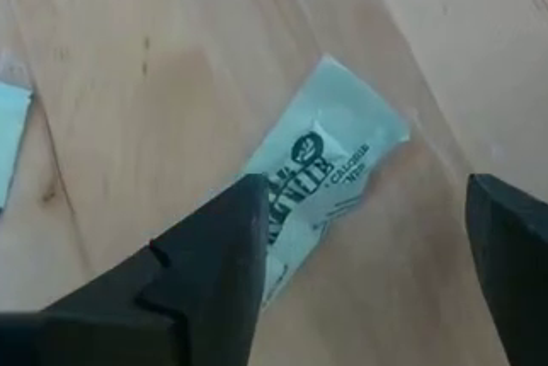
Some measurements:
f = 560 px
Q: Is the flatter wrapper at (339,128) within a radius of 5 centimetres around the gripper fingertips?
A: Yes.
